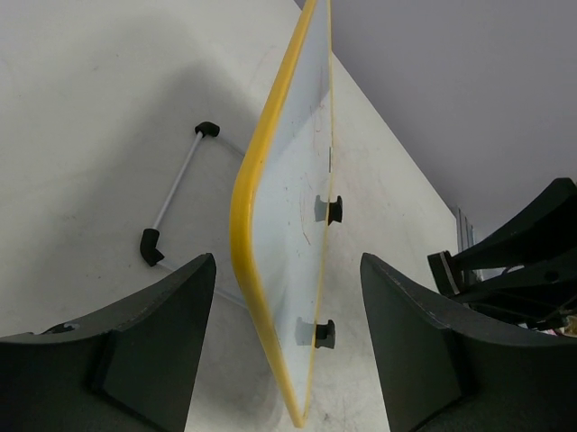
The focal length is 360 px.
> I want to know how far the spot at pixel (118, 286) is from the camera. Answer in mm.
218 mm.
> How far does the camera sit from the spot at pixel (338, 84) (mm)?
640 mm.
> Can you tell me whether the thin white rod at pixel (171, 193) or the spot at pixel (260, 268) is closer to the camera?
The spot at pixel (260, 268).
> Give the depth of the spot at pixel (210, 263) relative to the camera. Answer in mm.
142 mm.
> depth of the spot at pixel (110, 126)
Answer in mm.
261 mm.
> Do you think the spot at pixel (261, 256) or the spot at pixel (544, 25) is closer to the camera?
The spot at pixel (261, 256).
